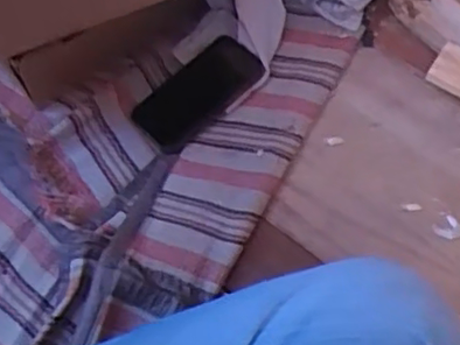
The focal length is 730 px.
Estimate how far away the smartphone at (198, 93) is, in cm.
82.1
